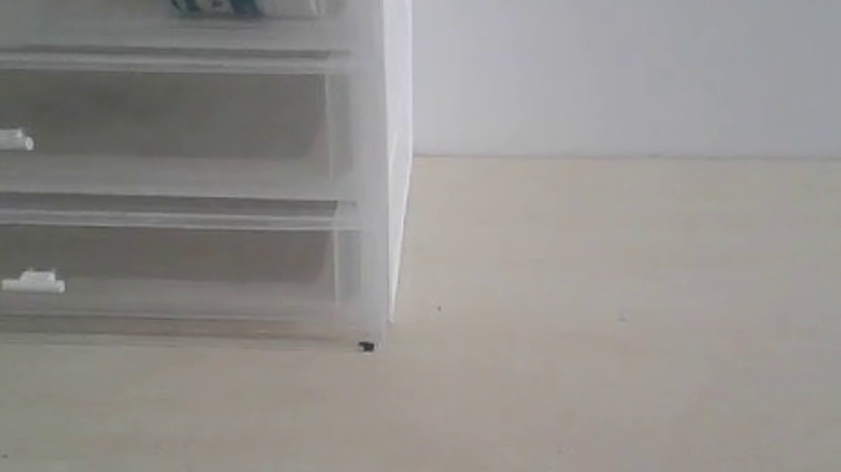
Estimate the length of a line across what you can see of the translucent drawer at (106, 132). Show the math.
Physical size ≈ 5.5 cm
Edge pixels: (106, 192), (108, 72)
Size in the image = √((108 - 106)² + (192 - 72)²) = 120 px
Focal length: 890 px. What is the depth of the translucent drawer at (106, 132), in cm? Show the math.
Depth = focal length · physical size / size in the image = 890 · 5.5 / 120 = 40.8 cm
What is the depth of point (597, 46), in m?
0.58
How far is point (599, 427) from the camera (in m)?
0.39
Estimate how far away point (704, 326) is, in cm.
45.6
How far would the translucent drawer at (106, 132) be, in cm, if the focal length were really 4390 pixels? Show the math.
Depth = focal length · physical size / size in the image = 4390 · 5.5 / 120 = 201.2 cm
